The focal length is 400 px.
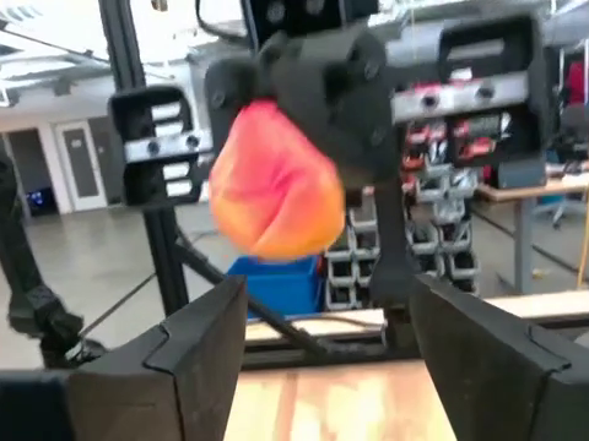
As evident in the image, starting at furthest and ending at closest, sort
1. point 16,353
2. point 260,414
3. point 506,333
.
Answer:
point 16,353, point 260,414, point 506,333

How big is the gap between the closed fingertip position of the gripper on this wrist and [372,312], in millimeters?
748

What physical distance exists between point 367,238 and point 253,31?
230.5 cm

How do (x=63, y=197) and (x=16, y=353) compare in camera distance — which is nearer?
(x=16, y=353)

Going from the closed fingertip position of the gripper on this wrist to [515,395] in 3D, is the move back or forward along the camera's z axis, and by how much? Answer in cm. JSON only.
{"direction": "back", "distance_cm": 4.5}

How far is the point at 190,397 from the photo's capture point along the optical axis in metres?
0.064

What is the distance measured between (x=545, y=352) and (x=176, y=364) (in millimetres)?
58

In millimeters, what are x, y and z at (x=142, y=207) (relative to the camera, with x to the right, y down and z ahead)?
(-75, -6, 196)

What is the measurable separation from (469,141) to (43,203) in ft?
21.669

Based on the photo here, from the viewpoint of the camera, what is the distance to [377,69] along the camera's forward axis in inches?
5.70

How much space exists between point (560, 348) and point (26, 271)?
28.13 inches

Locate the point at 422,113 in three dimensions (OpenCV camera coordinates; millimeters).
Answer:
(51, -42, 158)

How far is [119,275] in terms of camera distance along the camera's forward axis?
406.7 cm

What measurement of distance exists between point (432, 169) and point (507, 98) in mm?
2215

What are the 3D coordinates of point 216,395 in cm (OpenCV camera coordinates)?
(-1.5, 3.4, 7.7)

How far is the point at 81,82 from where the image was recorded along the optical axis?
17.265ft

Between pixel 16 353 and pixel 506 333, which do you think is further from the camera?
pixel 16 353

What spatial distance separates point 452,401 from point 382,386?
0.552 m

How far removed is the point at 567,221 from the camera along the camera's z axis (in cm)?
393.9

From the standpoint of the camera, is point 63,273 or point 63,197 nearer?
point 63,273

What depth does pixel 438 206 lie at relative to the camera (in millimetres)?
2314

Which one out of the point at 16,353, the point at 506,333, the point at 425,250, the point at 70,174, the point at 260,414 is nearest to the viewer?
the point at 506,333

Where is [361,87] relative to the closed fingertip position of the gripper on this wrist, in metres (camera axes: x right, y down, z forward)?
(0.016, -0.068, 0.038)

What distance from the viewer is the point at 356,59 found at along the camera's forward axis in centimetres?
14.6

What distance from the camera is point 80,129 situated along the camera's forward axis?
211.80 inches

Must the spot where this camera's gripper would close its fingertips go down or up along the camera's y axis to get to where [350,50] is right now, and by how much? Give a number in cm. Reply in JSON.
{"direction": "up", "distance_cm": 8.0}

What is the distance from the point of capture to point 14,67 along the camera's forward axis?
5.079 meters
